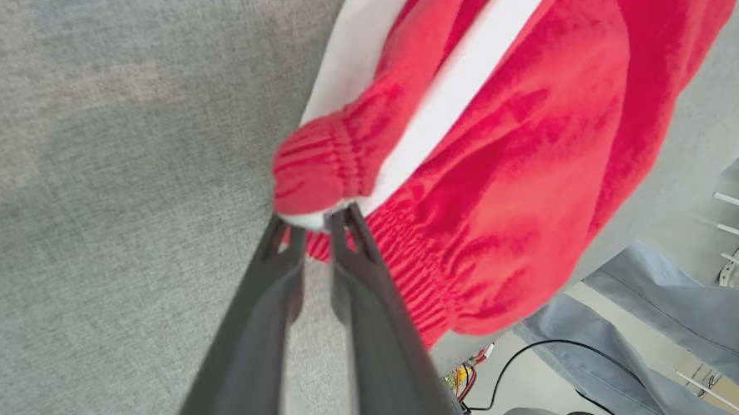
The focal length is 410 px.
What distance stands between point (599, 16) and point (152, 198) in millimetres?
177

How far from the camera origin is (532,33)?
0.503ft

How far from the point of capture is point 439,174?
0.505 ft

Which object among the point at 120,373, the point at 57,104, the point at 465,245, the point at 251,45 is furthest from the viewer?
the point at 465,245

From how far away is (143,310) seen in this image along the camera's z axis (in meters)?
0.125

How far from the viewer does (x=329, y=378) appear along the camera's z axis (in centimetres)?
21.1

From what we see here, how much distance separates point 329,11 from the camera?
11.8cm

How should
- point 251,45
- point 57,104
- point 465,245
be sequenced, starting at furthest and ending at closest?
point 465,245 > point 251,45 > point 57,104

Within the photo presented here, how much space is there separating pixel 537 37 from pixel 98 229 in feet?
0.530

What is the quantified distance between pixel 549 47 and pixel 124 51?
0.468 feet

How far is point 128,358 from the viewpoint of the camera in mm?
130

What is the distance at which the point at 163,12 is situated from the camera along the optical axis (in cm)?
9.2

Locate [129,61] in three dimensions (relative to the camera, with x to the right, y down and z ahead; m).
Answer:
(-0.060, -0.037, 0.092)

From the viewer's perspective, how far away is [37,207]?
93 mm

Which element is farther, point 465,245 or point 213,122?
point 465,245

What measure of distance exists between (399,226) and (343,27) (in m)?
0.071

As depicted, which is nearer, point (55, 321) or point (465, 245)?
point (55, 321)

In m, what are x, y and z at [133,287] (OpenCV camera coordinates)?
(-0.074, 0.026, 0.119)

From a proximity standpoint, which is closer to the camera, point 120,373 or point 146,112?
point 146,112

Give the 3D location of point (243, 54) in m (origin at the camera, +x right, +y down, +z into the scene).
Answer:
(-0.035, -0.043, 0.108)

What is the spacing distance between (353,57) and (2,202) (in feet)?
0.343

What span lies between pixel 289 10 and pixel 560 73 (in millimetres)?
105

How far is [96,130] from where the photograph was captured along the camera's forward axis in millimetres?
94
